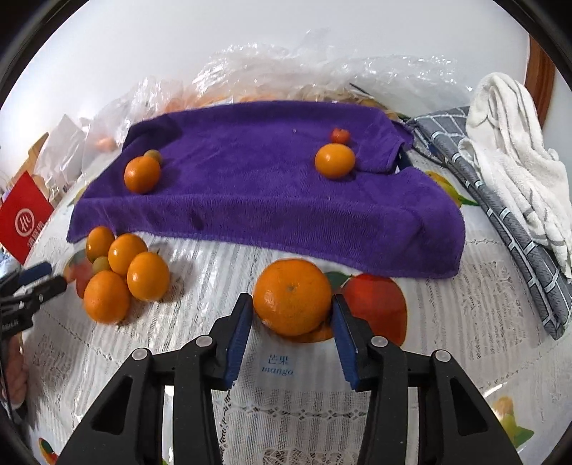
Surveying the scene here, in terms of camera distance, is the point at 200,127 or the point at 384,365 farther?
the point at 200,127

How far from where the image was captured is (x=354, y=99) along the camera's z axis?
0.26m

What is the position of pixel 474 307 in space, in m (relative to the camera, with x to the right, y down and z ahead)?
(0.132, 0.046, 0.112)

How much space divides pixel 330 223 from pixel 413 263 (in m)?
0.06

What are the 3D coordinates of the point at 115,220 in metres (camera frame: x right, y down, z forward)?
(-0.160, -0.021, 0.155)

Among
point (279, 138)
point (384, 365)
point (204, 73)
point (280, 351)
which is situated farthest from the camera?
point (204, 73)

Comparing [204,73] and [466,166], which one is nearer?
[466,166]

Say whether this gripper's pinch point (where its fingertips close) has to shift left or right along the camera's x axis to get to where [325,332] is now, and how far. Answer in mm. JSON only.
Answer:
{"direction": "right", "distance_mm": 19}

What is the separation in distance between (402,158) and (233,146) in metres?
0.19

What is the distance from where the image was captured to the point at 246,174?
0.20 m

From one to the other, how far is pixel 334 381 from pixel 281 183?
157 millimetres

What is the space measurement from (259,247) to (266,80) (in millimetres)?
278

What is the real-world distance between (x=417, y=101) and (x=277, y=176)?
0.26m

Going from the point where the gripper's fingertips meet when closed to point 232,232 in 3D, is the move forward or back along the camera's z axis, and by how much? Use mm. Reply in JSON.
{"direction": "forward", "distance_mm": 19}

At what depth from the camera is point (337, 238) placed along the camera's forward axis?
133mm

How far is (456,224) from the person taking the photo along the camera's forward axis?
0.12m

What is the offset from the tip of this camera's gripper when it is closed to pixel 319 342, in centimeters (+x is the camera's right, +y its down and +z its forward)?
(1.5, 1.8, -1.6)

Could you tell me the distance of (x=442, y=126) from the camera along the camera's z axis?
0.682 ft

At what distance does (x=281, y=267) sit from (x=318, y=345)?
0.05 metres

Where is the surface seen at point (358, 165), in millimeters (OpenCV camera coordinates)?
(65, -73, 193)

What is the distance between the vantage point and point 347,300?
0.414 feet

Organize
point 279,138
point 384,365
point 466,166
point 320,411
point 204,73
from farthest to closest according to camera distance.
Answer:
point 204,73
point 279,138
point 466,166
point 320,411
point 384,365

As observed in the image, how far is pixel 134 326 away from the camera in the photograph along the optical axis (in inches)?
4.63

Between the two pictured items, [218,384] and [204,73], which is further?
[204,73]

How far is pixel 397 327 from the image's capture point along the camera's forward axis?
0.11m

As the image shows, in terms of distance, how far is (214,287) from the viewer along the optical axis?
13.6cm

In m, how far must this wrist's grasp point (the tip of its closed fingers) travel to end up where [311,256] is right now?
0.04
